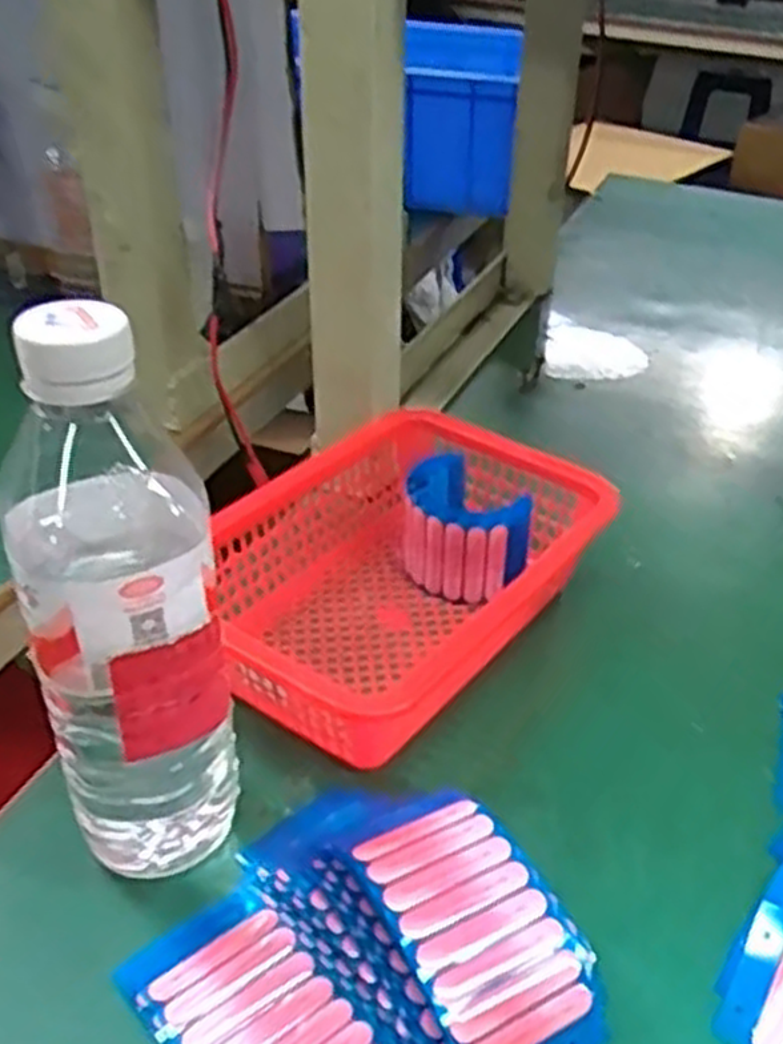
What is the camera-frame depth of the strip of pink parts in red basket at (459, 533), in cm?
55.1
